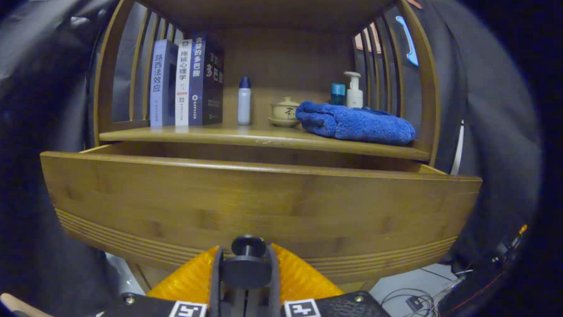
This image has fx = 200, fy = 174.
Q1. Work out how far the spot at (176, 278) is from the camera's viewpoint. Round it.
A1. 3 inches.

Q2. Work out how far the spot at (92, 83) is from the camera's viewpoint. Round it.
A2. 16 inches.

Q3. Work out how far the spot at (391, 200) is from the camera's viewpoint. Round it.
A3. 6 inches.

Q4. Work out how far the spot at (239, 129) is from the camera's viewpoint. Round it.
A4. 13 inches.

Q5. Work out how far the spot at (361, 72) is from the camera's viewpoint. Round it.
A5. 20 inches.

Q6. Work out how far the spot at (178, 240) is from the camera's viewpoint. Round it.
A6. 6 inches.

